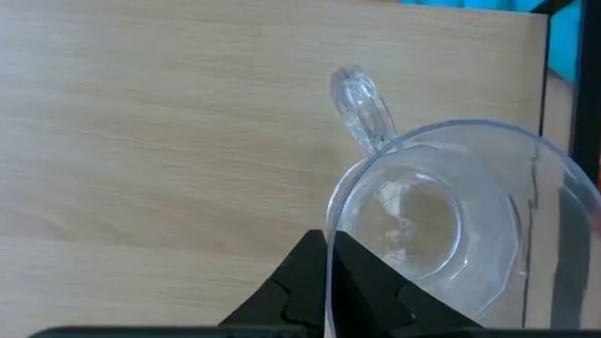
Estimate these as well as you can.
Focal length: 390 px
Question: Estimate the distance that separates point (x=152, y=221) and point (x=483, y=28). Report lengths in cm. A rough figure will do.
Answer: 18 cm.

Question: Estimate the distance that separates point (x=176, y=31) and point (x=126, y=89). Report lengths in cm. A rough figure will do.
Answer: 4 cm.

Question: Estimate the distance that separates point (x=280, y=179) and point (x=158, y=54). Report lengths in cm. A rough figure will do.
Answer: 8 cm.

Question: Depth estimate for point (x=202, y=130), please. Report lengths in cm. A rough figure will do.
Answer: 18 cm.

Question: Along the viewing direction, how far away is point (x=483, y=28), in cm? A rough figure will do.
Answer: 18 cm.

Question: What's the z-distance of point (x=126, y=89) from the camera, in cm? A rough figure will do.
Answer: 18 cm.

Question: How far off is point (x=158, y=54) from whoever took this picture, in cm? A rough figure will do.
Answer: 18 cm.

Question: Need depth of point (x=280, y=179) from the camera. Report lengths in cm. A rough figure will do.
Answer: 18 cm.

